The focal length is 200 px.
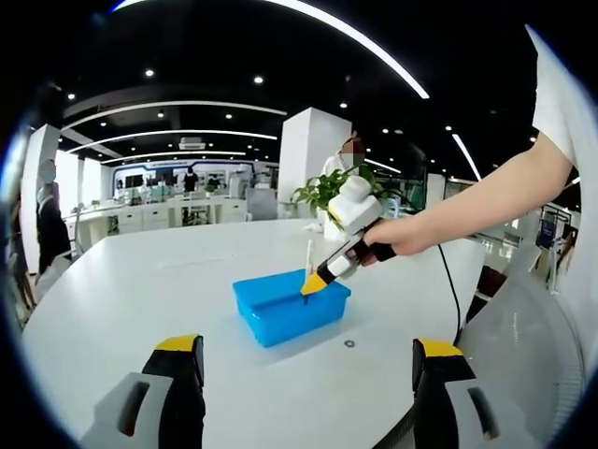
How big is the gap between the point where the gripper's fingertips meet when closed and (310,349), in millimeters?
166

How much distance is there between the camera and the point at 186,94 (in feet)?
6.960

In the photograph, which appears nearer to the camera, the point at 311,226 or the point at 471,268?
the point at 471,268

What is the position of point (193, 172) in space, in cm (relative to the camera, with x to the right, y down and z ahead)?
(-293.2, -179.6, 414.3)

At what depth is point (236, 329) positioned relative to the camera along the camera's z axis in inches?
10.85

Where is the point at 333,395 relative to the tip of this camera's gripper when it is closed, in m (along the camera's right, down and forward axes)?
(0.024, 0.116, 0.061)

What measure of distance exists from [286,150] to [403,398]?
382.9 cm

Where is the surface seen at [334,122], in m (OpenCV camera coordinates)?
(0.449, -2.146, 2.995)

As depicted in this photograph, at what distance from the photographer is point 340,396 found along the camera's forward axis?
17.5cm

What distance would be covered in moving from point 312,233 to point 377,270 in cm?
46.9

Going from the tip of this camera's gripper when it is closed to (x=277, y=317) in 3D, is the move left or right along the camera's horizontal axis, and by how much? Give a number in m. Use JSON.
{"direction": "left", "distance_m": 0.045}

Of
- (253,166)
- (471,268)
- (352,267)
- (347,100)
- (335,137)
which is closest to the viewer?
(352,267)

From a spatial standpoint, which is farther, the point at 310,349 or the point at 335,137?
the point at 335,137

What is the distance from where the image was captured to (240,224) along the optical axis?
3.533 ft

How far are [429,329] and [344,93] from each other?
3302mm

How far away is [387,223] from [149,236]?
3.258 feet

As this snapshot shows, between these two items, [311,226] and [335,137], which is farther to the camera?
[335,137]

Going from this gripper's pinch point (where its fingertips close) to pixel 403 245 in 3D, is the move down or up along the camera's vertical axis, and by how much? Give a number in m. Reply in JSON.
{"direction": "up", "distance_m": 0.056}

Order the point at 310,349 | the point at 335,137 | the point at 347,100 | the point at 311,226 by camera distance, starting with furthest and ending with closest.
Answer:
the point at 335,137, the point at 347,100, the point at 311,226, the point at 310,349

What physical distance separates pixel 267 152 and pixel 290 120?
163.8 centimetres

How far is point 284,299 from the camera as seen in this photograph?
14.69 inches

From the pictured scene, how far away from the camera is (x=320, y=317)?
295 mm

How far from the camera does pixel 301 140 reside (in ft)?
9.899

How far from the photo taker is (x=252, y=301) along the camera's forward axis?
0.338 m

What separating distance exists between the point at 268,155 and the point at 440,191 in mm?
4806

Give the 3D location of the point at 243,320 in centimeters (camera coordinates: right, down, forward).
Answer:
(-11.2, 13.0, 30.2)

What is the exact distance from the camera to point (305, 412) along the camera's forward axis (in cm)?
15.1
